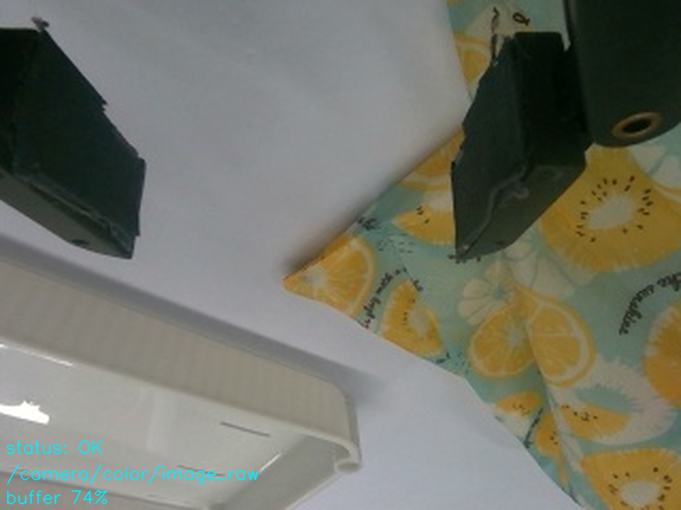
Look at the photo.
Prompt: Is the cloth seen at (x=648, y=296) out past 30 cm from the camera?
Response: Nope

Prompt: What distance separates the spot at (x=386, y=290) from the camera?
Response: The scene depth at the spot at (x=386, y=290) is 21 cm.

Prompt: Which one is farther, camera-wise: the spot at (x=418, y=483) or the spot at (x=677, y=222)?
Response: Between the spot at (x=418, y=483) and the spot at (x=677, y=222), the object deeper in the scene is the spot at (x=418, y=483).

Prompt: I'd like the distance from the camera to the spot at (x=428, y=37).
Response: From where the picture was taken, the spot at (x=428, y=37) is about 15 cm away.

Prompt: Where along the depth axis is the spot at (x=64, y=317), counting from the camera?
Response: The distance between the camera and the spot at (x=64, y=317) comes out to 19 cm.

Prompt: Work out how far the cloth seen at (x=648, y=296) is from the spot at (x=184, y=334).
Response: The Euclidean distance from the cloth seen at (x=648, y=296) to the spot at (x=184, y=334) measures 19 cm.

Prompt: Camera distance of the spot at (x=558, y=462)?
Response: The spot at (x=558, y=462) lies at roughly 24 cm from the camera.

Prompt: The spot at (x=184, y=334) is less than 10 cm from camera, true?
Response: Nope

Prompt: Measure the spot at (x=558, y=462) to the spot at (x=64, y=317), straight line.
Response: The spot at (x=558, y=462) and the spot at (x=64, y=317) are 24 cm apart.

